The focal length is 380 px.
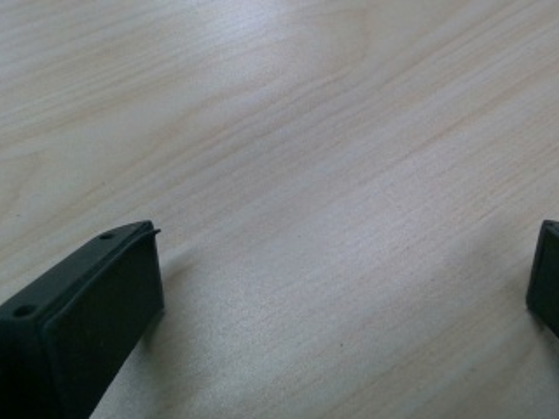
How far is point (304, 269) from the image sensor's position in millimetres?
104

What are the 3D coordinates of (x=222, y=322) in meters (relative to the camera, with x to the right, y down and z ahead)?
(-0.014, 0.029, 0.099)

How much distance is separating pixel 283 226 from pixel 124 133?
0.063 metres

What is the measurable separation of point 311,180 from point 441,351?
0.059m

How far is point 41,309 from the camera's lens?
0.183 feet

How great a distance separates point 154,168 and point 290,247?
0.051m

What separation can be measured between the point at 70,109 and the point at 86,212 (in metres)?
0.043

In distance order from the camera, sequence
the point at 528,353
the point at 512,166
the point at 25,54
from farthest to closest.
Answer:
1. the point at 25,54
2. the point at 512,166
3. the point at 528,353

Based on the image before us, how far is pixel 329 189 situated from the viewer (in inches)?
4.50

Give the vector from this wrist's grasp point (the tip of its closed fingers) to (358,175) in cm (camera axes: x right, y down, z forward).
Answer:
(0.7, -1.8, 0.3)

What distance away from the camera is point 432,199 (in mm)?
110

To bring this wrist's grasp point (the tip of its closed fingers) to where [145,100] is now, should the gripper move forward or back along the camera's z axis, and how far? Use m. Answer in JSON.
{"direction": "forward", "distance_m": 0.022}

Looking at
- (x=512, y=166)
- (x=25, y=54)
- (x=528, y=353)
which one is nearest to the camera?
(x=528, y=353)

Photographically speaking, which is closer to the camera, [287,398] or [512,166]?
[287,398]

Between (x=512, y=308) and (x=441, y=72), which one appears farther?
(x=441, y=72)

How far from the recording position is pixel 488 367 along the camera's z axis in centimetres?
8.9

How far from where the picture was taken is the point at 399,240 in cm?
10.5

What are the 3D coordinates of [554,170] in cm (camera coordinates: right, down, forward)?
(8.6, -1.2, 11.2)

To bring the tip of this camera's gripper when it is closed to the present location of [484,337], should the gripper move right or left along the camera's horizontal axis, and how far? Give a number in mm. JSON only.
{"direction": "right", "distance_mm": 34}

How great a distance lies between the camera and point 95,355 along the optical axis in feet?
0.213

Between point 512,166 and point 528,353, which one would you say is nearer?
point 528,353

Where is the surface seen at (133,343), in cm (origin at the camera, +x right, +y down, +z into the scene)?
(-2.8, 2.6, 7.6)

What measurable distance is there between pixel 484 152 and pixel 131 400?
4.79 inches

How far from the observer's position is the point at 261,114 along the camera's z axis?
129 millimetres

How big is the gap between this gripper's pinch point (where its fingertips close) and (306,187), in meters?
0.017

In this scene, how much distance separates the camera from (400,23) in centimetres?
14.6
